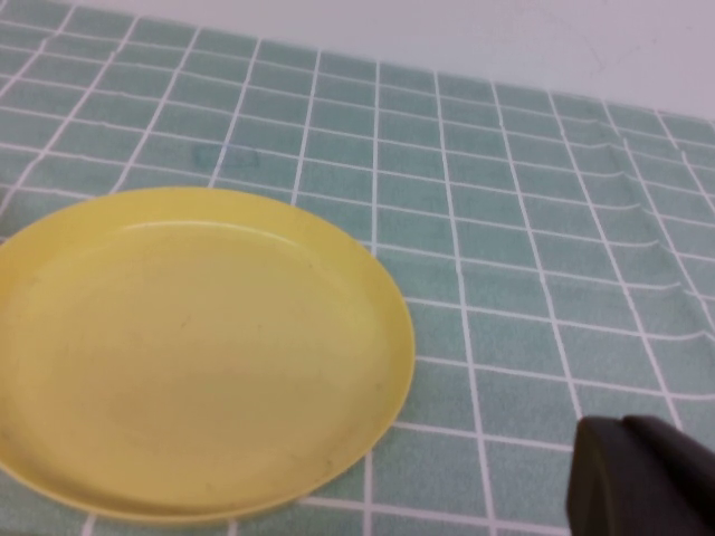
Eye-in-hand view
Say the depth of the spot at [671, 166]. Roughly 49.2 centimetres
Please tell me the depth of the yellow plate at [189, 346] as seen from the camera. Roughly 30.0 centimetres
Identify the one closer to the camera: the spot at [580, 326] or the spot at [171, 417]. The spot at [171, 417]
